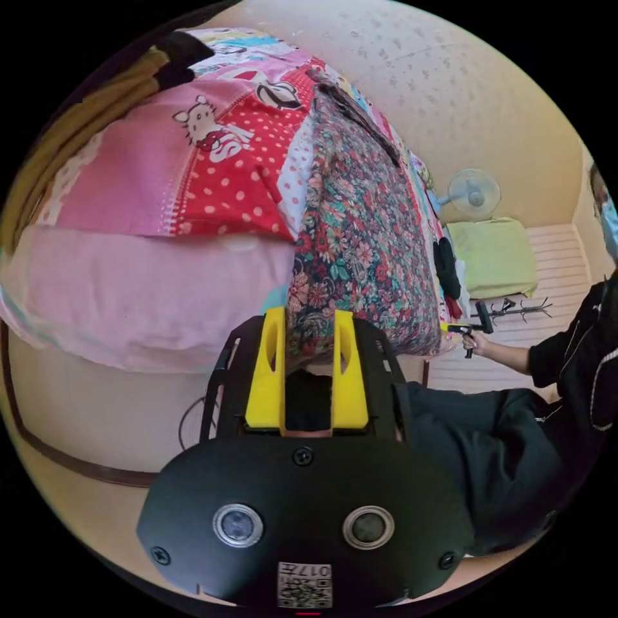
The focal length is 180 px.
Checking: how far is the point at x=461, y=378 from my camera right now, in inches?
approximately 83.3 inches
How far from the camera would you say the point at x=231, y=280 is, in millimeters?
approximately 157 millimeters
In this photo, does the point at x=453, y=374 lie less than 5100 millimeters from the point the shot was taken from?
yes
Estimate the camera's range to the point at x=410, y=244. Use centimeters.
approximately 47.1 centimeters
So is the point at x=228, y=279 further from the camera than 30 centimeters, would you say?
no
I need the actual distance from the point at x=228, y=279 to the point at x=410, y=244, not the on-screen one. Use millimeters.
approximately 516 millimeters
